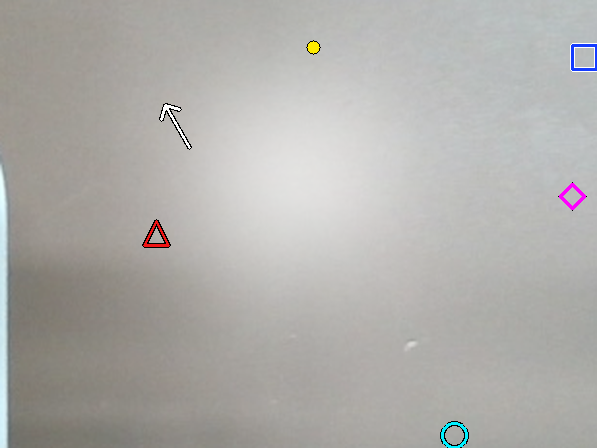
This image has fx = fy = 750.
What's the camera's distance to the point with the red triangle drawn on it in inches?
10.9 inches
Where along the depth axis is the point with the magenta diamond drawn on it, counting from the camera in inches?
11.1 inches
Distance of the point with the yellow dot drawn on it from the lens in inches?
10.8 inches
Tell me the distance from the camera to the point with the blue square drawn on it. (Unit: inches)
11.0 inches
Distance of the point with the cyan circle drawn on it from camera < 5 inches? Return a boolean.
false
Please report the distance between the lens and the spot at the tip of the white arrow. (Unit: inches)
10.8 inches
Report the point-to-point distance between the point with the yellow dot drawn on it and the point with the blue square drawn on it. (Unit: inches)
3.8 inches
